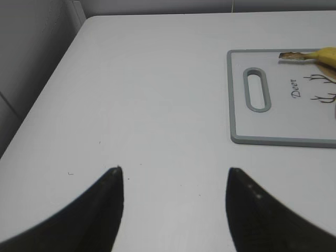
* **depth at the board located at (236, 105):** 17 inches
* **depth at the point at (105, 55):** 23 inches
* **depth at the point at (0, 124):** 19 inches
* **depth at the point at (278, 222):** 3 inches
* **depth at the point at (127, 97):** 19 inches
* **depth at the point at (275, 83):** 18 inches
